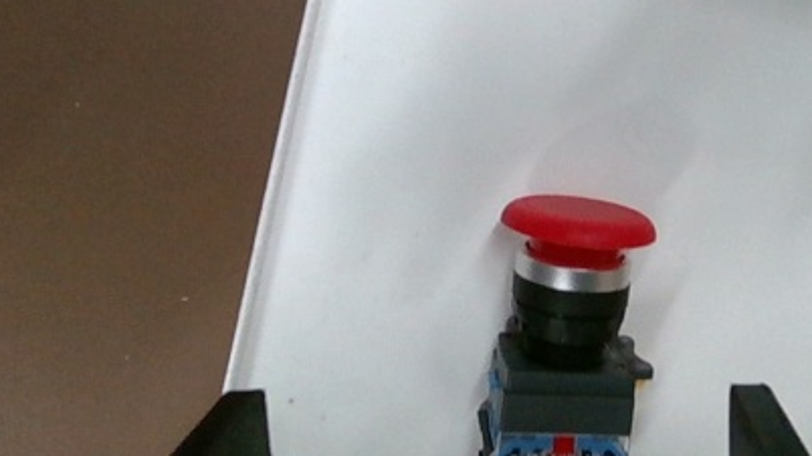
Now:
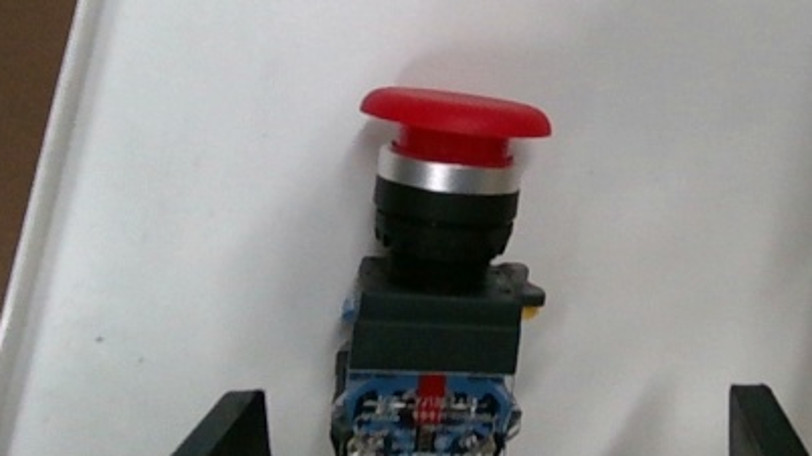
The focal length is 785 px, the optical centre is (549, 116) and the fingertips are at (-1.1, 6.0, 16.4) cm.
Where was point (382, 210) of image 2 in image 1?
[519, 301]
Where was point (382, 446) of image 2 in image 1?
out of view
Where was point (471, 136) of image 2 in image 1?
[591, 247]
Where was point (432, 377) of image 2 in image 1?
[563, 438]
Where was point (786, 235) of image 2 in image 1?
out of view
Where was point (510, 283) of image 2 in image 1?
[622, 357]
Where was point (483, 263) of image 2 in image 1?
[602, 345]
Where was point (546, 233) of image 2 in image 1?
[651, 311]
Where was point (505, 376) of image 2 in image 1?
[622, 436]
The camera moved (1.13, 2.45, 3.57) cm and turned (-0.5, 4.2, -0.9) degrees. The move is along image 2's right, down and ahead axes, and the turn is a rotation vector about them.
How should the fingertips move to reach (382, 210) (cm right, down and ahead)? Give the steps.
Match in image 1: (519, 301)
Lens distortion: small
Without the rotation = (519, 301) rotated by (0.5, -4.2, 0.9) degrees = (458, 294)
Shift in y = 294 − 210 = 84 px
Pixels from centre = 294 − 116 = 178 px
Depth = (focal length × move down − pixels from centre × move ahead) / shift = (785 × 2.45 − 178 × 3.57) / 84 = (1923.25 − 635.46) / 84 = 1287.79 / 84 = 15.3 cm
Right of the camera = (x − centre x) × depth / focal length = (382 − 549) × 15.3 / 785 = -3.3 cm
Down from the camera = (y − centre y) × depth / focal length = (210 − 116) × 15.3 / 785 = 1.8 cm
From the fingertips = (right, down, depth) − fingertips = (-3.3, 1.8, 15.3) − (-1.1, 6.0, 16.4) = (-2.2, -4.2, -1.1) cm
Between the fingers? no
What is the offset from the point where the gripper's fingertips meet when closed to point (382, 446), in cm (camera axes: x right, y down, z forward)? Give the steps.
Match in image 1: out of view, so can't triangulate
Depth ≈ 14.9 cm
Right of the camera = (x − centre x) × depth / focal length = (382 − 549) × 14.9 / 785 = -3.2 cm
Down from the camera = (y − centre y) × depth / focal length = (446 − 116) × 14.9 / 785 = 6.3 cm
From the fingertips = (right, down, depth) − fingertips = (-3.2, 6.3, 14.9) − (-1.1, 6.0, 16.4) = (-2.1, 0.3, -1.5) cm
Between the fingers? maybe
